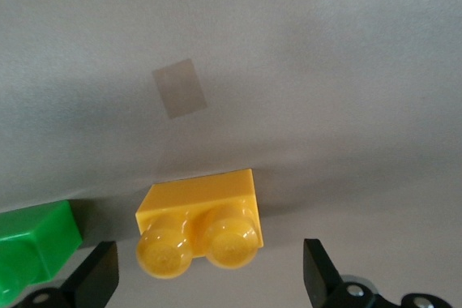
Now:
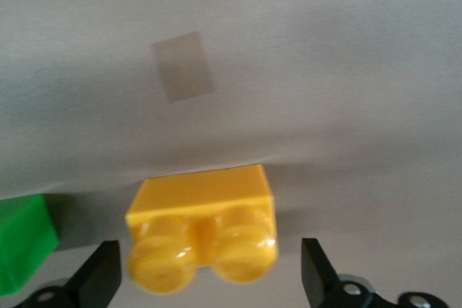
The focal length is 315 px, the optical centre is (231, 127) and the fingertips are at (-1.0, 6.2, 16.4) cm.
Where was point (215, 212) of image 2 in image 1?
[208, 209]
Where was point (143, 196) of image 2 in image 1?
[150, 198]
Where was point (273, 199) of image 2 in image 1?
[256, 197]
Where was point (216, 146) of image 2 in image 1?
[212, 154]
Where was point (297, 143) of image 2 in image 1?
[281, 149]
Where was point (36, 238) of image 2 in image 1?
[63, 237]
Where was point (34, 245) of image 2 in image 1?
[61, 243]
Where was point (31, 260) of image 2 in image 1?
[59, 256]
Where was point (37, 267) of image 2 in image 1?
[64, 262]
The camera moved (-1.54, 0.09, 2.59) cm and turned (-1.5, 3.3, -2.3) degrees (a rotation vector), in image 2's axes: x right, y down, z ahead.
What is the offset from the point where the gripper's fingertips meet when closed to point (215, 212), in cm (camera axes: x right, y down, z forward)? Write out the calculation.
Same point in image 1: (208, 209)
Lens distortion: small
Without the rotation = (208, 209) rotated by (1.5, -3.3, 2.3) degrees = (187, 199)
Parallax in x = 187 - 215 = -28 px
Pixels from centre = 187 - 231 = -44 px
Depth = (focal length * move right - pixels from centre * move ahead) / parallax = (315 * (-1.54) - (-44) * 2.59) / (-28) = (-485.1 - (-113.96)) / (-28) = -371.14 / (-28) = 13.3 cm
Right of the camera = (x - centre x) * depth / focal length = (215 - 231) * 13.3 / 315 = -0.7 cm
Down from the camera = (y - centre y) * depth / focal length = (212 - 127) * 13.3 / 315 = 3.6 cm
Offset = (right, down, depth) - fingertips = (-0.7, 3.6, 13.3) - (-1.0, 6.2, 16.4) = (0.3, -2.6, -3.1) cm
Between the fingers? no
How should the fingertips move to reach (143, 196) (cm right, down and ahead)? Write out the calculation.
Same point in image 1: (150, 198)
Lens distortion: small
Without the rotation = (150, 198) rotated by (1.5, -3.3, 2.3) degrees = (128, 187)
Parallax in x = 128 - 143 = -15 px
Pixels from centre = 128 - 231 = -103 px
Depth = (focal length * move right - pixels from centre * move ahead) / parallax = (315 * (-1.54) - (-103) * 2.59) / (-15) = (-485.1 - (-266.77)) / (-15) = -218.33 / (-15) = 14.6 cm
Right of the camera = (x - centre x) * depth / focal length = (143 - 231) * 14.6 / 315 = -4.1 cm
Down from the camera = (y - centre y) * depth / focal length = (196 - 127) * 14.6 / 315 = 3.2 cm
Offset = (right, down, depth) - fingertips = (-4.1, 3.2, 14.6) - (-1.0, 6.2, 16.4) = (-3.1, -3.0, -1.8) cm
Between the fingers? no
